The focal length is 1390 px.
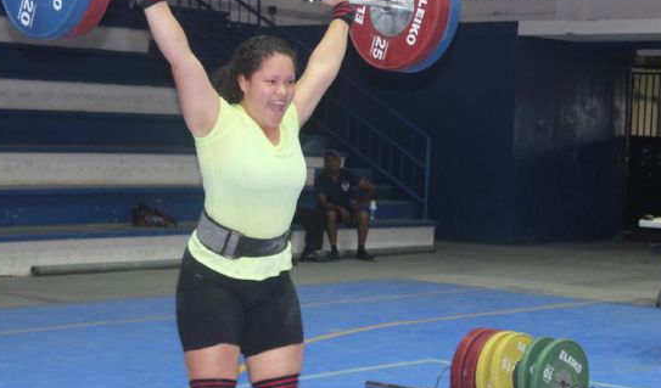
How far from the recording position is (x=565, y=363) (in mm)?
5983

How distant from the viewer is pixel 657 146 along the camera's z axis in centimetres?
1673

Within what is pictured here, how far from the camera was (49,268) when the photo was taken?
11344mm

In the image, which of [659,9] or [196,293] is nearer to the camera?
[196,293]

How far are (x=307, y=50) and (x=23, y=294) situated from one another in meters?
6.91

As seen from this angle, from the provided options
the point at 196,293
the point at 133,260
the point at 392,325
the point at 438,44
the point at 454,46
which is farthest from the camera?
the point at 454,46

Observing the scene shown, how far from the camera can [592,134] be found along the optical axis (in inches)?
644

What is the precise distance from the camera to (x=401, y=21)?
6231 mm

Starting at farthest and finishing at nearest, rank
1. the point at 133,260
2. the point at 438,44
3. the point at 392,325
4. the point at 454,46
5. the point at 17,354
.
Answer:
the point at 454,46
the point at 133,260
the point at 392,325
the point at 17,354
the point at 438,44

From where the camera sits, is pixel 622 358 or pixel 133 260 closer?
pixel 622 358

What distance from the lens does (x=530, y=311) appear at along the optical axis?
394 inches

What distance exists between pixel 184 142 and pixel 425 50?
338 inches

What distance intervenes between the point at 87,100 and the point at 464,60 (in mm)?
4207

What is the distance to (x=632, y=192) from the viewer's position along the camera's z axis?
55.7ft

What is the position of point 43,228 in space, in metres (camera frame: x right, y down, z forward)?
(-2.47, 0.29, 11.95)

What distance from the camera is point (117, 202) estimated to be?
41.9 feet

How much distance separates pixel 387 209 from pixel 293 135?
10.8 metres

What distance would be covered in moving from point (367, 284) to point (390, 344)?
10.4ft

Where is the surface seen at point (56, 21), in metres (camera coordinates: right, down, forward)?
(-0.98, -0.62, 4.99)

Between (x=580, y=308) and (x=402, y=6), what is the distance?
468 centimetres

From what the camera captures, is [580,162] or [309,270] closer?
[309,270]

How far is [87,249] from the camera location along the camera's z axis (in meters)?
11.8

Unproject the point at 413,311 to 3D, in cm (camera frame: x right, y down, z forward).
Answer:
(58, 83, 981)
